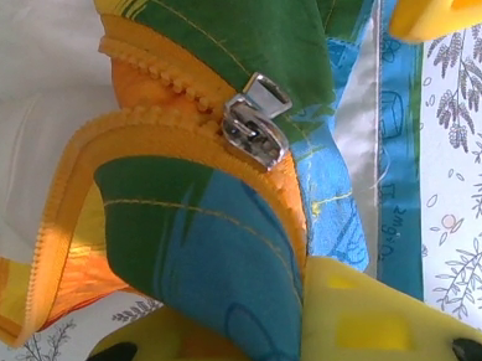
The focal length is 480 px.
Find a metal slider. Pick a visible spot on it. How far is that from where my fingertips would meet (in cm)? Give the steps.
Where the fingertips would meet: pixel (296, 286), depth ≈ 9.4 cm
Metal slider: pixel (250, 130), depth ≈ 8.0 cm
Forward = object depth - fingertip depth = 8.0 - 9.4 = -1.4 cm
Right of the fingertips ≈ -0.8 cm
Down from the fingertips ≈ -3.1 cm
Straight-line distance = √(forward² + right² + down²) = √((-1.4)² + (-0.8)² + (-3.1)²) = 3.5 cm
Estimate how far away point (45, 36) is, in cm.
25.3
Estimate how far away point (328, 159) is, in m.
0.10
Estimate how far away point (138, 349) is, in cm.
6.3
